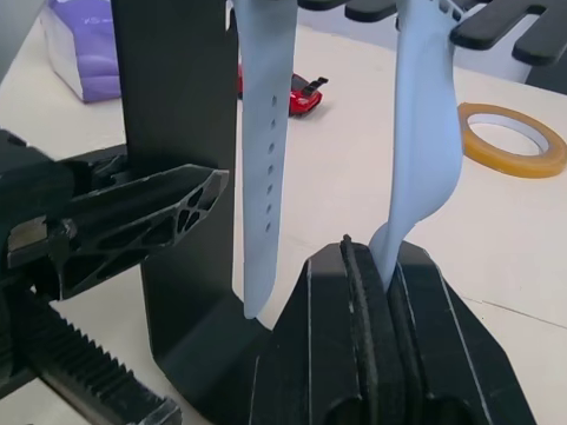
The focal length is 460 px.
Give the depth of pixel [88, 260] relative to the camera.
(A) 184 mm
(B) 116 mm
(B) 116 mm
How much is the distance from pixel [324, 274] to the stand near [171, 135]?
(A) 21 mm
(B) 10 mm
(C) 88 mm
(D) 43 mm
(C) 88 mm
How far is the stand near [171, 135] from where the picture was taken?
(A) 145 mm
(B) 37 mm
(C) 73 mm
(A) 145 mm
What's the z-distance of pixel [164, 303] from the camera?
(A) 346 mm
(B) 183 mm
(B) 183 mm
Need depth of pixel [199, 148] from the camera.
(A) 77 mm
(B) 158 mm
(B) 158 mm
